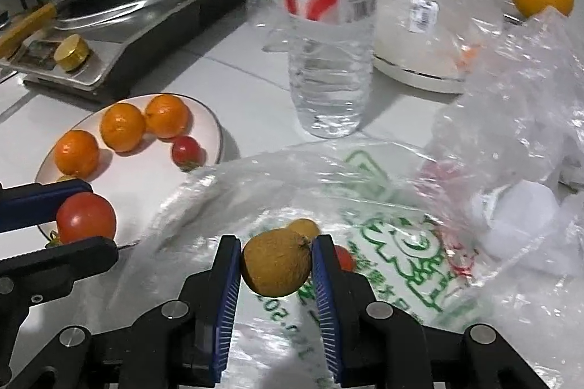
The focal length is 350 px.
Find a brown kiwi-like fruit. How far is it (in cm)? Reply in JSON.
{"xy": [276, 261], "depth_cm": 11.0}
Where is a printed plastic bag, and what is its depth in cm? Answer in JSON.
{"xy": [368, 213], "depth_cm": 23.5}
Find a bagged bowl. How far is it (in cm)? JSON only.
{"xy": [420, 51], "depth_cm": 29.9}
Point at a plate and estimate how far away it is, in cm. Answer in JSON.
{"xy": [212, 123], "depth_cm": 28.0}
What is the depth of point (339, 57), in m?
0.243
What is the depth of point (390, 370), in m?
0.057
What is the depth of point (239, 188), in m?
0.215
